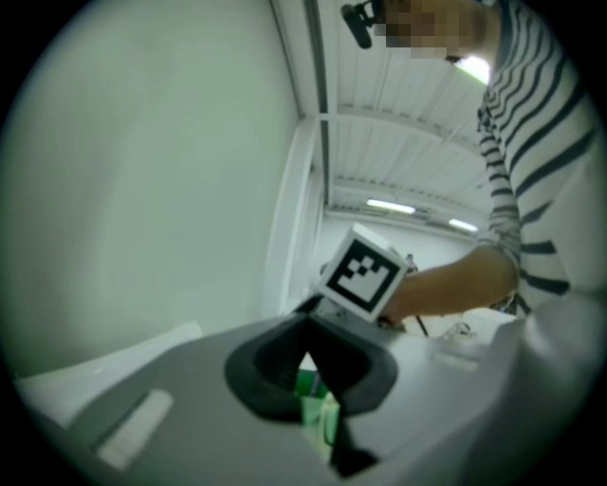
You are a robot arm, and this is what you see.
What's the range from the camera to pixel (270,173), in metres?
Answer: 0.935
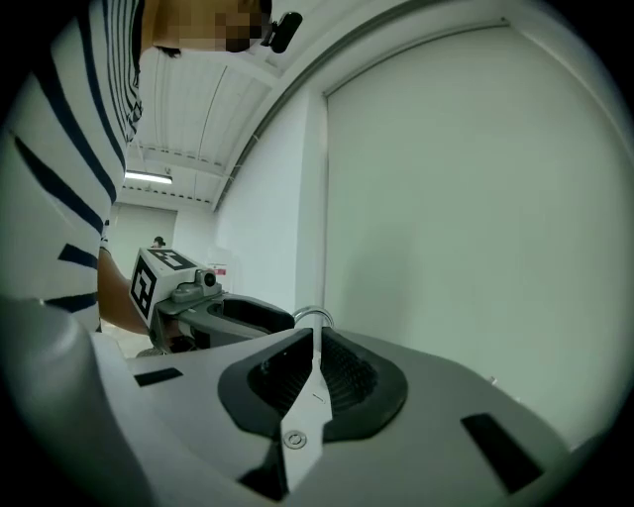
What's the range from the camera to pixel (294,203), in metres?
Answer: 0.690
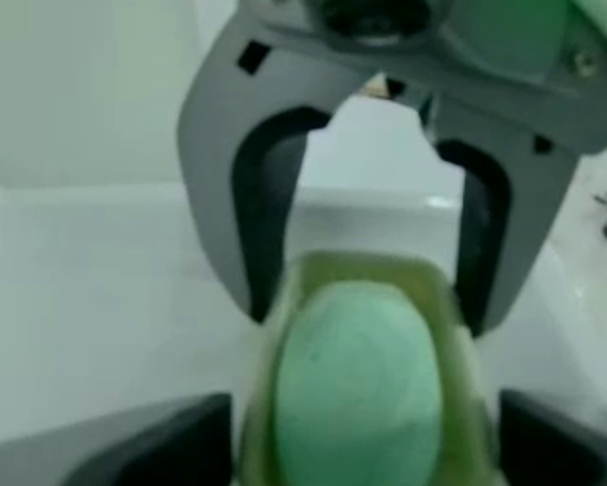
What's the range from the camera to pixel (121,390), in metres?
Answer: 0.119
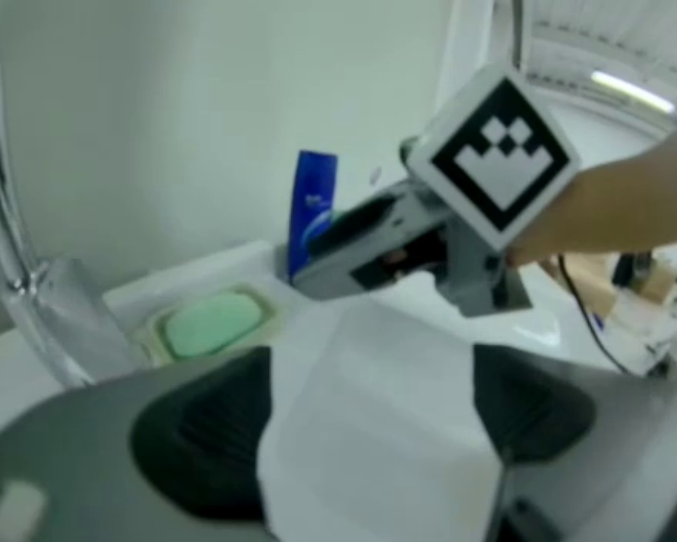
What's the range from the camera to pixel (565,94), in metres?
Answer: 1.857
